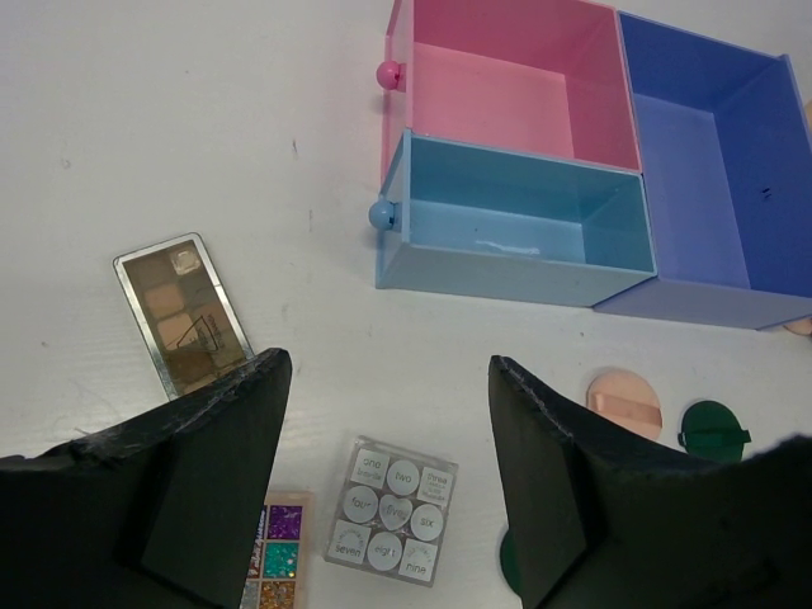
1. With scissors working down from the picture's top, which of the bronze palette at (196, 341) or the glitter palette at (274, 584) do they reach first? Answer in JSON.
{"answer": "the bronze palette"}
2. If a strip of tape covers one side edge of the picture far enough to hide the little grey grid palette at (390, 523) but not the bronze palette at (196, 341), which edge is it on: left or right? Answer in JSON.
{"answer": "right"}
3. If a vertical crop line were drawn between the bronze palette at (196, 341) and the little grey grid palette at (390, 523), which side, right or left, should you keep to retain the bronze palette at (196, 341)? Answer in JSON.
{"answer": "left"}
